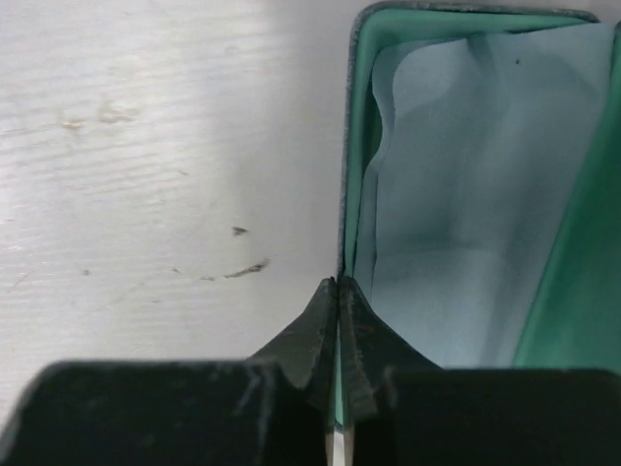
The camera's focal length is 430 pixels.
Find the depth of the surface at (534, 87). I need it in centimeters.
12.3 centimetres
Find the depth of the surface at (100, 124). I need it in centimeters.
13.7 centimetres
Find the depth of the surface at (70, 189). I need it in centimeters.
14.8 centimetres
Find the depth of the surface at (454, 34). I need it in centimeters.
12.2 centimetres
Find the depth of the surface at (66, 303). I need it in centimeters.
17.0 centimetres
Find the depth of the surface at (129, 99). I need it in centimeters.
13.3 centimetres
Tell me how far into the scene the surface at (552, 27) sits, measured from the camera. I need it in centimeters.
11.9 centimetres
